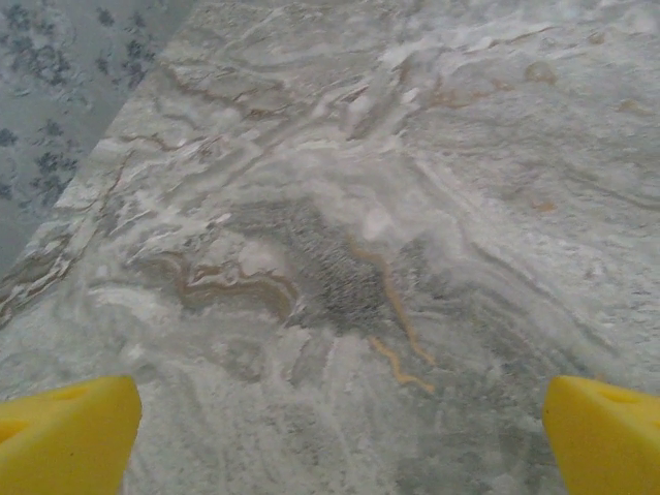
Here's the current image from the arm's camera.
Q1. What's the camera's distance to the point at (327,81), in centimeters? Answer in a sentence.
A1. Seen from the camera, the point at (327,81) lies at a depth of 22.1 cm.

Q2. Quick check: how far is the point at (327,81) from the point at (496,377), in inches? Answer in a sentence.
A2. Measured in 3D, the distance from the point at (327,81) to the point at (496,377) is 6.7 in.

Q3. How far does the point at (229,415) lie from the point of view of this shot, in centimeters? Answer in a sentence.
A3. Seen from the camera, the point at (229,415) lies at a depth of 14.8 cm.

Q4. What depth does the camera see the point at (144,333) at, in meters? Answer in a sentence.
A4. Seen from the camera, the point at (144,333) lies at a depth of 0.173 m.

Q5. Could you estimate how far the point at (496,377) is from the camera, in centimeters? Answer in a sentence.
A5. The estimated depth of the point at (496,377) from the camera is 13.3 cm.

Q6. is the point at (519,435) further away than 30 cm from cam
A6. nope

